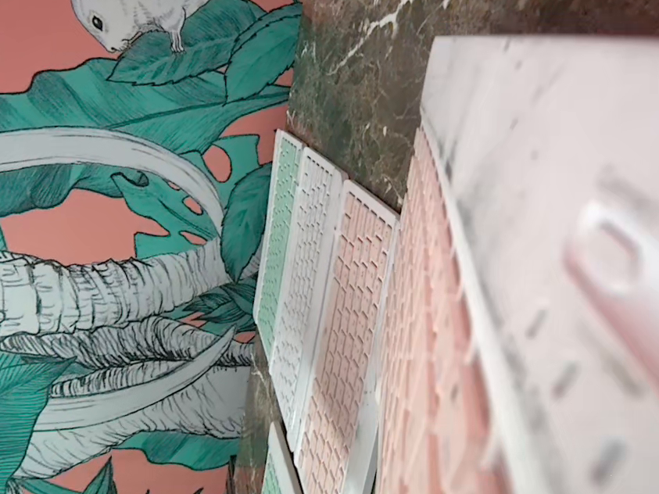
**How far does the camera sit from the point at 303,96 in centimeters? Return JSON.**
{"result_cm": 60.5}

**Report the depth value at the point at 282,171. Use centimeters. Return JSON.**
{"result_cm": 65.7}

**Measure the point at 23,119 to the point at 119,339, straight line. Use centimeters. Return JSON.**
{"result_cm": 28.6}

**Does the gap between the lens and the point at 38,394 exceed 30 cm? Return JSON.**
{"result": true}

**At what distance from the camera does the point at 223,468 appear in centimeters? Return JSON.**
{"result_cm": 86.4}

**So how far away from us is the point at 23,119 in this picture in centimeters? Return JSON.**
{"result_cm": 67.2}

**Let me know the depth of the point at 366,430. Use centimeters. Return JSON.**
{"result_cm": 33.6}

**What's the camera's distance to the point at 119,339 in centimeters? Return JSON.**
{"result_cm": 76.6}

